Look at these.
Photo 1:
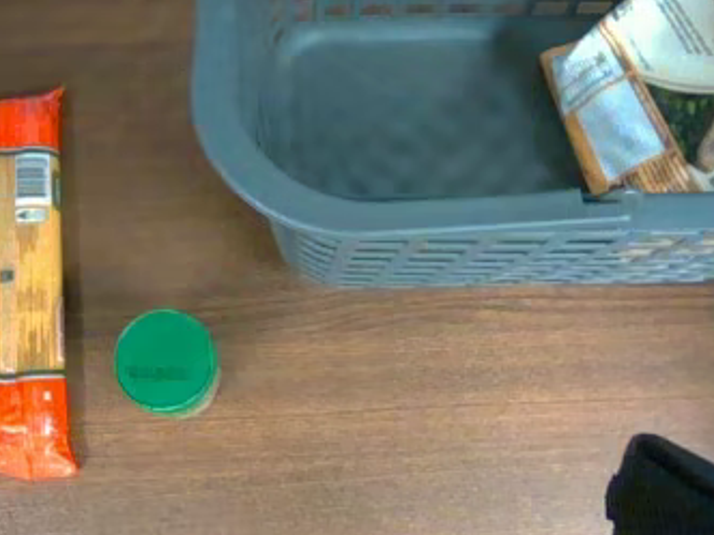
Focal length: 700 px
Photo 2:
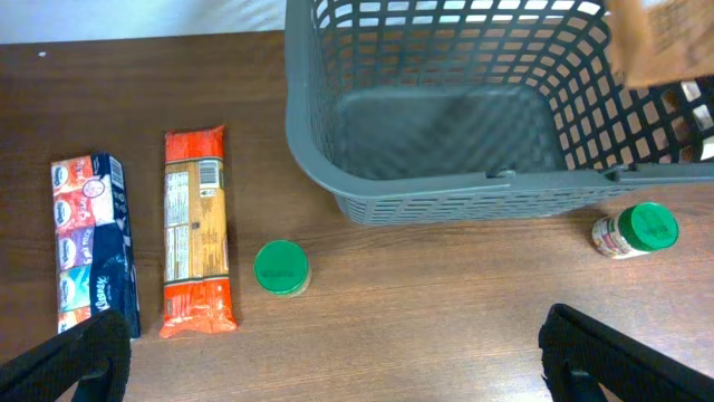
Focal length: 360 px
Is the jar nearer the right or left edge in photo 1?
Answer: Left
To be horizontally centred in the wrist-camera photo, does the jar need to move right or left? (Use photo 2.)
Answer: Left
